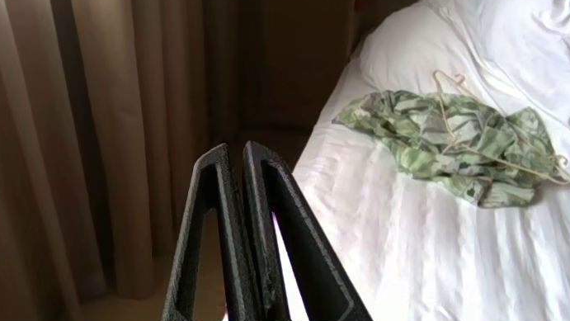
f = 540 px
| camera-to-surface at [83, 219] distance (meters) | 1.31 |
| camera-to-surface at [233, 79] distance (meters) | 2.15 |
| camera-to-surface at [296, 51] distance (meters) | 2.26 |
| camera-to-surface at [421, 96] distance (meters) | 1.36 |
